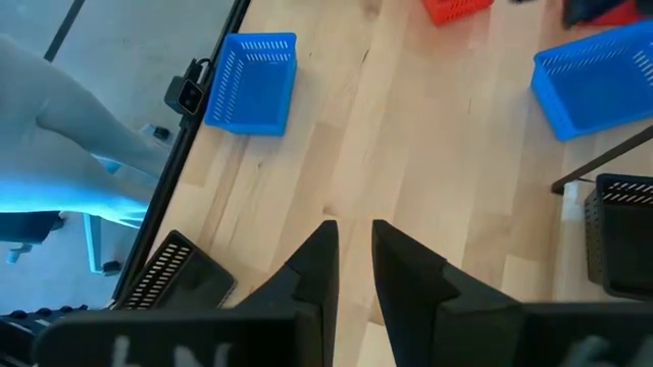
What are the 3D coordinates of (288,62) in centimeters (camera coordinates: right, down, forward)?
(-5.3, -17.7, 48.7)

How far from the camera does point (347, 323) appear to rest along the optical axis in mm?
394

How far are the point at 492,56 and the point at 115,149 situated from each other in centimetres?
84.0

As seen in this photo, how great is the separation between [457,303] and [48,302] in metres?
1.77

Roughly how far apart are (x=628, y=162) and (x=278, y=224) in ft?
1.43

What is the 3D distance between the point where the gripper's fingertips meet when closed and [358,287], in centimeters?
31.6

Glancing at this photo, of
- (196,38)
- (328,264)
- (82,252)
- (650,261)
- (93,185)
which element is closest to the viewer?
(328,264)

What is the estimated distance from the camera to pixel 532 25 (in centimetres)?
47.0

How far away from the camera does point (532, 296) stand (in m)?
0.37

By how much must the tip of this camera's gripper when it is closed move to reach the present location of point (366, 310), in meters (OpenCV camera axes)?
(0.040, 0.135, 0.286)

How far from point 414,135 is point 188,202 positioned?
33.8 cm

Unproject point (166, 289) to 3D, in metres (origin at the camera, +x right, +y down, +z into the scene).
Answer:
(-0.209, 0.142, 0.436)

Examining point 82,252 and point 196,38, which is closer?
point 82,252

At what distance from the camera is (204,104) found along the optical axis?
533 millimetres

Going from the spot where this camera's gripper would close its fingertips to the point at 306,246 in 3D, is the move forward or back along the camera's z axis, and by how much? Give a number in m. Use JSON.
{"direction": "back", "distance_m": 0.026}

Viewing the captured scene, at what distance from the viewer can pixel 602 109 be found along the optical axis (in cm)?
41.5

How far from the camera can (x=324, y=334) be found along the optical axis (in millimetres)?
65

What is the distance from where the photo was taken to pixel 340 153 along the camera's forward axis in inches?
18.26

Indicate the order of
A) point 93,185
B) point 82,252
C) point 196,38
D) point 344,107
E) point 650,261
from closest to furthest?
point 650,261, point 344,107, point 93,185, point 82,252, point 196,38

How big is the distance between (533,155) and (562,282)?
0.15 meters

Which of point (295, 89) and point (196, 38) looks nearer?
point (295, 89)

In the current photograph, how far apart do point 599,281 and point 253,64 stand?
1.735 ft

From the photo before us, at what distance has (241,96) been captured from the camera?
0.53m

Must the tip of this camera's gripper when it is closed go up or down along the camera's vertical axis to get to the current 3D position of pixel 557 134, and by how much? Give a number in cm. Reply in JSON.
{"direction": "up", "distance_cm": 7.9}

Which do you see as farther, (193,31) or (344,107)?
(193,31)

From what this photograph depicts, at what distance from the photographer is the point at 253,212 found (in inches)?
18.08

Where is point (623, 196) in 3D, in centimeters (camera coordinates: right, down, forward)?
(32.0, 1.5, 34.9)
